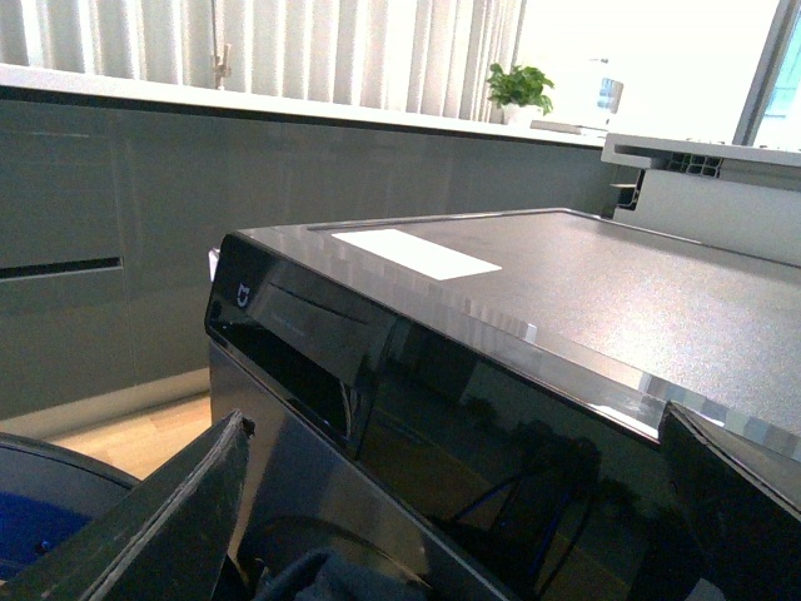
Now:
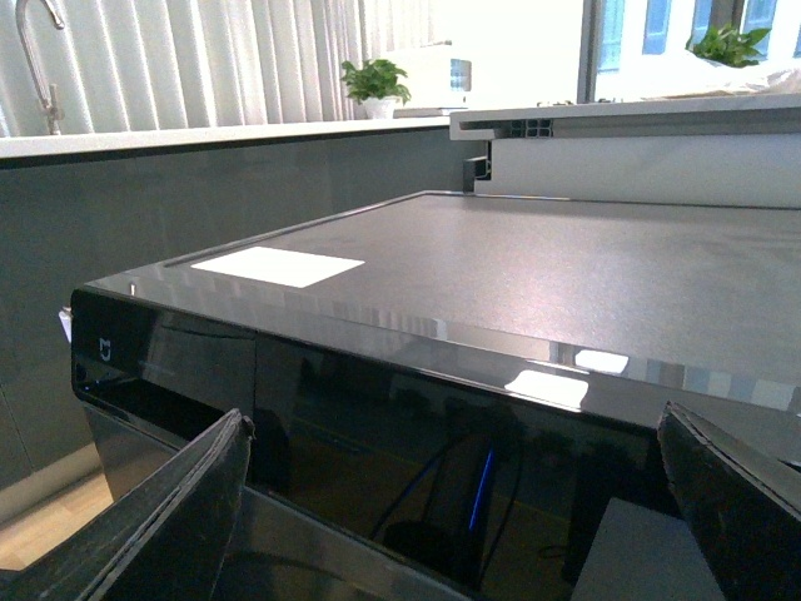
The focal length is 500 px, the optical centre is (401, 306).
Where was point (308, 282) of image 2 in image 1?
[446, 276]
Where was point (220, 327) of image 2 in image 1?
[361, 301]
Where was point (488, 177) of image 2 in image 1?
[632, 206]
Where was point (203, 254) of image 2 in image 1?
[341, 226]
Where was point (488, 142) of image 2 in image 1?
[642, 170]
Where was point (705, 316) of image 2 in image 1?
out of view
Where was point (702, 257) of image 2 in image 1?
out of view
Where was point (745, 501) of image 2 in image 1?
on the gripper
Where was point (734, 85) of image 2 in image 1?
out of view
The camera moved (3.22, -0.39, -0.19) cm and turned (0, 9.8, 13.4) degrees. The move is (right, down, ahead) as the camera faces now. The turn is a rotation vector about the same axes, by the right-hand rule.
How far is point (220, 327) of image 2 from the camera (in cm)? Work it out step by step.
Match in image 1: (361, 301)
Lens distortion: small
With the camera's turn undone = (361, 301) rotated by (0, -9.8, -13.4) degrees = (274, 321)
Shift in x = 274 - 220 = 54 px
Pixels from centre = 274 - 401 = -127 px
Depth = (focal length * move right - pixels from centre * move ahead) / shift = (500 * 3.22 - (-127) * (-0.19)) / 54 = (1610 - 24.13) / 54 = 1585.87 / 54 = 29.4 cm
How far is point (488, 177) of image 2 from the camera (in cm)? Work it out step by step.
Match in image 1: (632, 206)
Lens distortion: small
With the camera's turn undone = (632, 206) rotated by (0, -9.8, -13.4) degrees = (509, 173)
Shift in x = 509 - 488 = 21 px
Pixels from centre = 509 - 401 = 108 px
Depth = (focal length * move right - pixels from centre * move ahead) / shift = (500 * 3.22 - 108 * (-0.19)) / 21 = (1610 - (-20.52)) / 21 = 1630.52 / 21 = 77.6 cm
